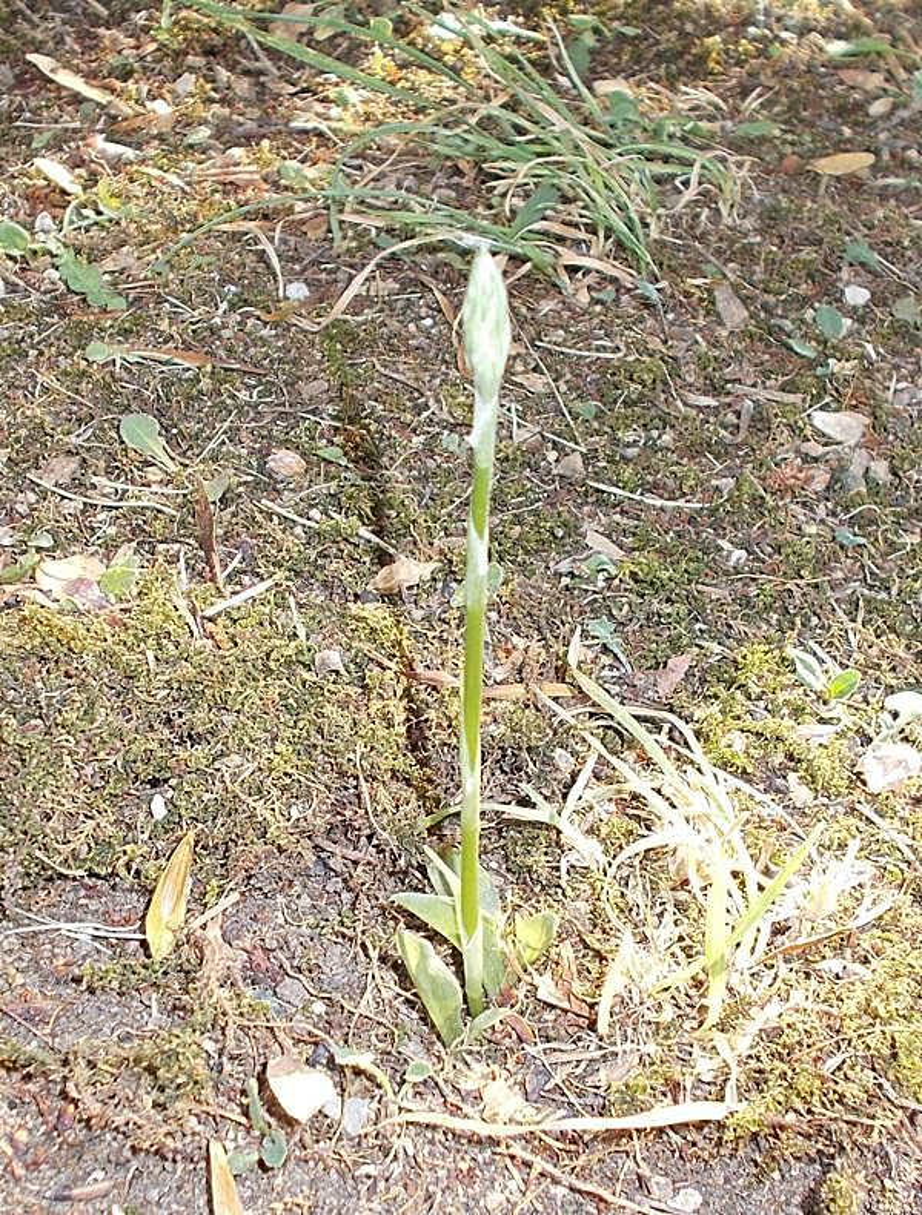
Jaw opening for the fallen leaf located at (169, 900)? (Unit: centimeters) 0.6
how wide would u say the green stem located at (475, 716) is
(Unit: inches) 0.1
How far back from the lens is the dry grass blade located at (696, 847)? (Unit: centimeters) 36.5
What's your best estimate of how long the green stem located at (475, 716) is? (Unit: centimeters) 8.6
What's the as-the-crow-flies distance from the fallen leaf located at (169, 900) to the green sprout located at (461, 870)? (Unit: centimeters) 5.8
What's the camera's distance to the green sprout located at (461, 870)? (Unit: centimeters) 32.9
